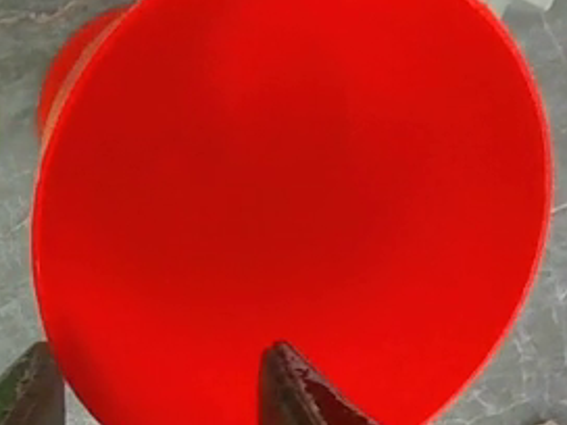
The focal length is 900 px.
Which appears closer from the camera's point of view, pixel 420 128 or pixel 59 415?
pixel 59 415

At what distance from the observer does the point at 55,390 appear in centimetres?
12.1

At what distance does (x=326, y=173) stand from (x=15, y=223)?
6.36 inches

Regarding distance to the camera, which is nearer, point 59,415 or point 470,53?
point 59,415

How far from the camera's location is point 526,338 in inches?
13.52

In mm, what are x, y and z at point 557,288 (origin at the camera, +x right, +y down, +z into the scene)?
(99, 28, 342)

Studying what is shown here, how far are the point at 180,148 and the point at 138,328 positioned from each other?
0.100 ft

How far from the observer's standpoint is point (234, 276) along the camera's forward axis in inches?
6.20

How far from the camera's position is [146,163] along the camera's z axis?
5.80 inches

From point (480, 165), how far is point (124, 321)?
2.54 inches

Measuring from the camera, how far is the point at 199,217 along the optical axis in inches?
6.05

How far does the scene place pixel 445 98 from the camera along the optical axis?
0.153 metres

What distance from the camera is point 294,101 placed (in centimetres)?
15.3

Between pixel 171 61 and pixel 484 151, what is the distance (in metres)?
0.053

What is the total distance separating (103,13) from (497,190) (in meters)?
0.168

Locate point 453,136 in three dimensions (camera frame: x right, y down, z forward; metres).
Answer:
(0.028, -0.012, 0.155)

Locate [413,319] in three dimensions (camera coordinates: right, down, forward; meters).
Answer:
(0.022, 0.019, 0.160)

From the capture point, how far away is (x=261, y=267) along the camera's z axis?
0.159m

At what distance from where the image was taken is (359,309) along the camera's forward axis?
0.162 meters

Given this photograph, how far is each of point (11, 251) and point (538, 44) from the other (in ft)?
0.628
